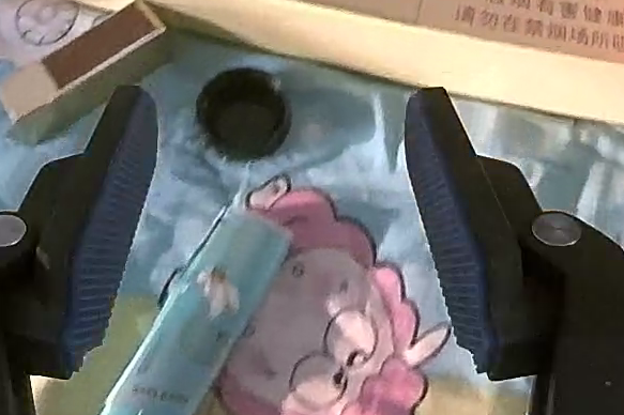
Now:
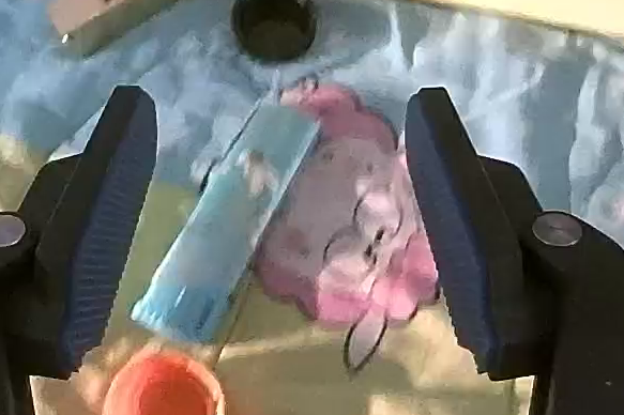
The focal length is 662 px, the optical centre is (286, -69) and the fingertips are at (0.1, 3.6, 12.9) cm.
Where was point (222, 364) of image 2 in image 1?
out of view
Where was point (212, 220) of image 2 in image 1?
[169, 343]
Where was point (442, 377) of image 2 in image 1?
out of view
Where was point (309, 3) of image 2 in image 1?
[285, 90]
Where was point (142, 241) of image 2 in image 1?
[99, 354]
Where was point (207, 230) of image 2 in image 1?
[163, 354]
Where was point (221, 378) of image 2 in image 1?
out of view
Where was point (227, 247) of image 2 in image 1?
[185, 373]
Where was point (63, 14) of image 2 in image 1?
[15, 98]
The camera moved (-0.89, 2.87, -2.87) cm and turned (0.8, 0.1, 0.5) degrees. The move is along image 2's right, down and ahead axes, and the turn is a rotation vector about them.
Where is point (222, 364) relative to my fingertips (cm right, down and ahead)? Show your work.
Same point in image 1: out of view, so can't triangulate
Depth ≈ 15.2 cm
Right of the camera ≈ -1.7 cm
Down from the camera ≈ 11.8 cm
From the fingertips = (right, down, depth) - fingertips = (-1.7, 11.8, 15.2) - (0.1, 3.6, 12.9) = (-1.8, 8.2, 2.3) cm
Between the fingers? no
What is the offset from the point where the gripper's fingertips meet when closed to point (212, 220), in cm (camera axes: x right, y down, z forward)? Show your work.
Same point in image 1: (169, 343)
Lens distortion: too large to triangulate
Depth ≈ 17.5 cm
Right of the camera ≈ -2.1 cm
Down from the camera ≈ 8.2 cm
From the fingertips = (right, down, depth) - fingertips = (-2.1, 8.2, 17.5) - (0.1, 3.6, 12.9) = (-2.2, 4.6, 4.6) cm
Between the fingers? no
